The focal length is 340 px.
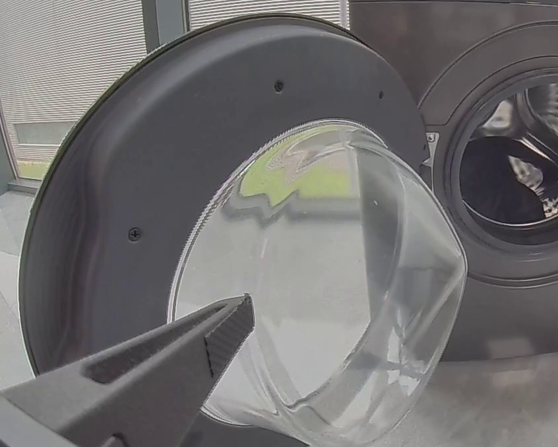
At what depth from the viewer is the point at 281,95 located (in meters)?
0.230

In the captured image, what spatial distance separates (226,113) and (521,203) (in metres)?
0.639

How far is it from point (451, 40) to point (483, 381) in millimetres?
664

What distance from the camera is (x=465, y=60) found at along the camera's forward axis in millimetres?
356

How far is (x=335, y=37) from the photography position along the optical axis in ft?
0.787

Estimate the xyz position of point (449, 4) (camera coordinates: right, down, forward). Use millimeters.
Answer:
(196, -265, 323)

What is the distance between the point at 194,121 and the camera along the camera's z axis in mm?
198

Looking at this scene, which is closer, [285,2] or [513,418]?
[513,418]

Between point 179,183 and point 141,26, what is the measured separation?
115.4 centimetres

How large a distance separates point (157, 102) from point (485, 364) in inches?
30.36

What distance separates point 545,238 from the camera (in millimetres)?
478

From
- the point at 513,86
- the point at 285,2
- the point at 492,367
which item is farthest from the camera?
the point at 285,2

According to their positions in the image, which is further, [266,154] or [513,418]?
[513,418]

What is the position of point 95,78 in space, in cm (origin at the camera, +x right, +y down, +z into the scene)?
(-75.6, -50.9, 128.2)

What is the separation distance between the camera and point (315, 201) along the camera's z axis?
10.27 inches

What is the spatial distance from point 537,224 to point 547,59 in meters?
0.326

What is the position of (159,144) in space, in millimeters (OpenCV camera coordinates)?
(-66, -40, 190)

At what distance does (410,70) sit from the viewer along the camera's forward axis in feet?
1.275

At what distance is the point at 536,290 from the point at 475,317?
0.126 meters

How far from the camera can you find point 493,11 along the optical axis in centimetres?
30.6

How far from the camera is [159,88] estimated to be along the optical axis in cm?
18.5

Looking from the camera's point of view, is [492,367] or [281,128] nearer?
[281,128]

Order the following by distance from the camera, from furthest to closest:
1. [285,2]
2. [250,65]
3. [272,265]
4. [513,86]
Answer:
[285,2] > [513,86] > [272,265] > [250,65]
